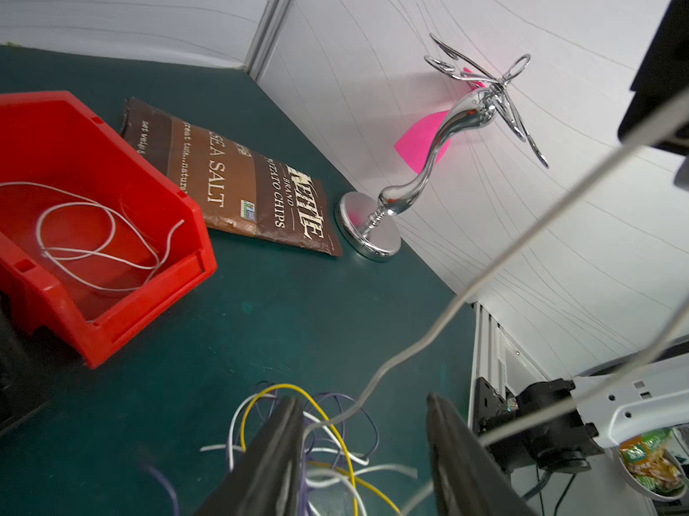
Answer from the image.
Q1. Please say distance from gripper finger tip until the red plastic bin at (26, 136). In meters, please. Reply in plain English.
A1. The gap is 0.330 m.

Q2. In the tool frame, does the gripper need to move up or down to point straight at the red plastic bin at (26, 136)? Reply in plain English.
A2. It's up.

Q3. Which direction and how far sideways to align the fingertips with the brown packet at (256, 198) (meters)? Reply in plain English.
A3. Around 0.144 m to the left.

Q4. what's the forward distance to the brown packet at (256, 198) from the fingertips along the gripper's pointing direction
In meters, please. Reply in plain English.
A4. 0.311 m more.

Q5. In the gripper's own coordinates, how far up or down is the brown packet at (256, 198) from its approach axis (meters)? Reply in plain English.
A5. It's 0.029 m down.

